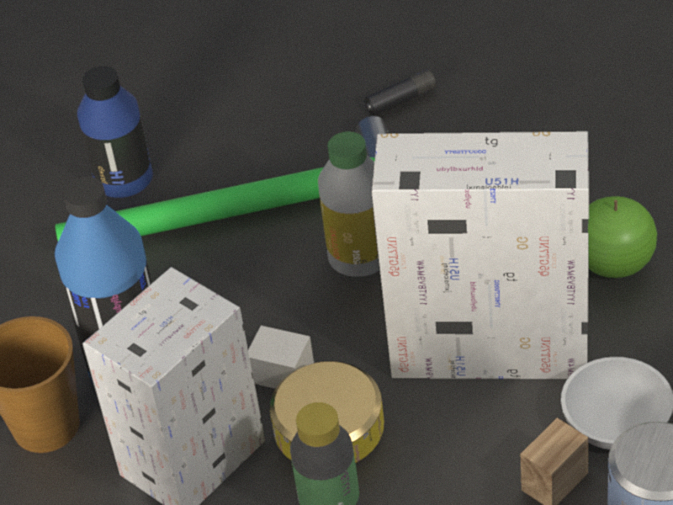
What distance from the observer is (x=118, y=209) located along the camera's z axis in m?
1.648

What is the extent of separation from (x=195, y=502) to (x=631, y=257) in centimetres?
39.6

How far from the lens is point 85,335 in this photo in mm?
1455

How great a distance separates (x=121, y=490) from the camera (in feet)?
4.710

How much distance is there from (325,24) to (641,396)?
53.9cm

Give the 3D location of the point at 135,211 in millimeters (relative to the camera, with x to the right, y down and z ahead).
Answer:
(-171, -35, 1608)

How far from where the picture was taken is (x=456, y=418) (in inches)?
57.25

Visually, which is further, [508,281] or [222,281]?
[222,281]

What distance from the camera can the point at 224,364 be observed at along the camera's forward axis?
136.1 cm

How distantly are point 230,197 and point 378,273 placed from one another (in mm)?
147

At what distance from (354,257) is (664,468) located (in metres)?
0.385

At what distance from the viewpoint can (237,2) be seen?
6.014 feet

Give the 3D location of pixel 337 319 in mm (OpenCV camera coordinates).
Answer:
(1, 54, 1536)

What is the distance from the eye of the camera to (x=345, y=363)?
4.795ft

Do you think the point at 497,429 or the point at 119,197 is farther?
the point at 119,197

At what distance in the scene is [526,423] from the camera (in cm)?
144.5

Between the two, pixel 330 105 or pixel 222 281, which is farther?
pixel 330 105
